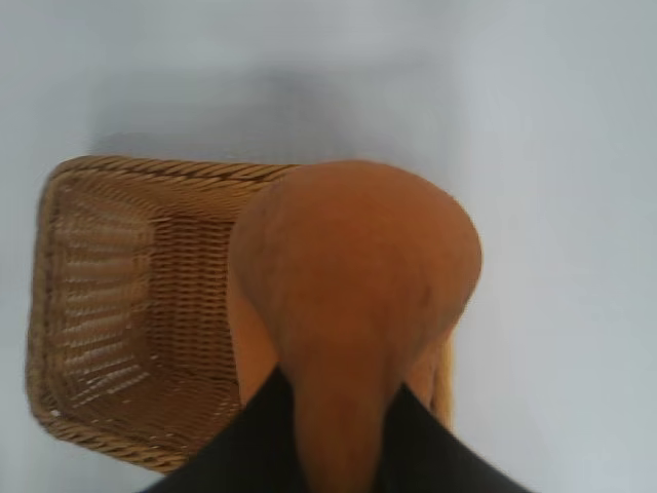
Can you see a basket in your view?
Yes, there is a basket in view.
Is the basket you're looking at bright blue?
No, the basket is brown.
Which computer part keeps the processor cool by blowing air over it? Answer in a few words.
The cooling fan
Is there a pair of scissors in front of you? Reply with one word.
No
Say the depth of pixel (x=268, y=393). Answer in a sentence.
Pixel (x=268, y=393) lies at roughly 3.6 inches from the camera.
